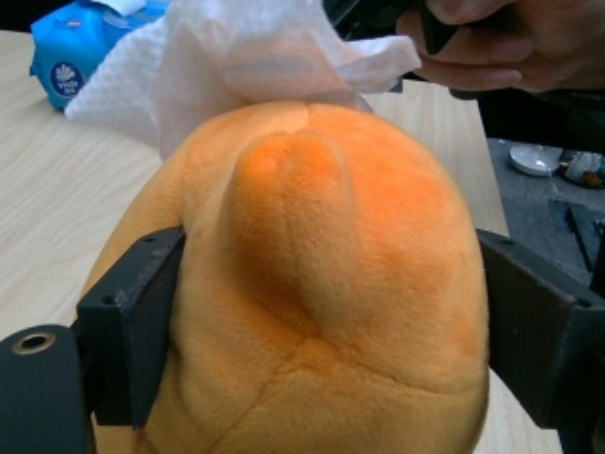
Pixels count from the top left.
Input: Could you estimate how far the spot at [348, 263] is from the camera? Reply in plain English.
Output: It's 67 mm away.
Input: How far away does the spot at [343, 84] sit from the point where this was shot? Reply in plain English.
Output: It's roughly 93 mm from the lens.
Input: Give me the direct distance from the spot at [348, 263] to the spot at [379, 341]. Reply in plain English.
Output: Close to 14 mm.
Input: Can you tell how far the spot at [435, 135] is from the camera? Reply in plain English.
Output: About 353 mm.
